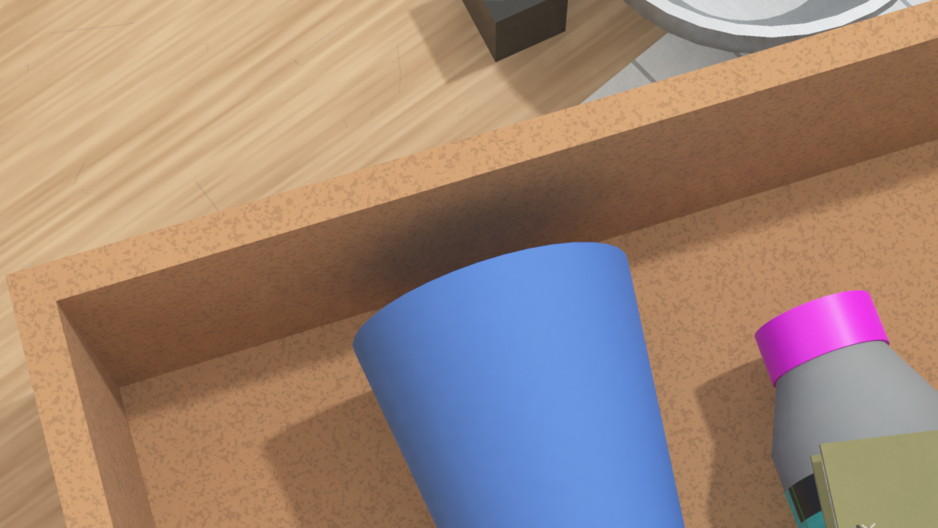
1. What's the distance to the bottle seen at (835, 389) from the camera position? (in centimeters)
42.7 cm.
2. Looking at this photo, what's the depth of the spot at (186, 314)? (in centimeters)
43.5 cm.
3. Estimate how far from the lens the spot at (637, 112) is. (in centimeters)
41.5 cm.
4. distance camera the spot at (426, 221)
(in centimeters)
42.7 cm.
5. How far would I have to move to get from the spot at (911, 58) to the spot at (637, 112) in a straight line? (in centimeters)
6.8 cm.
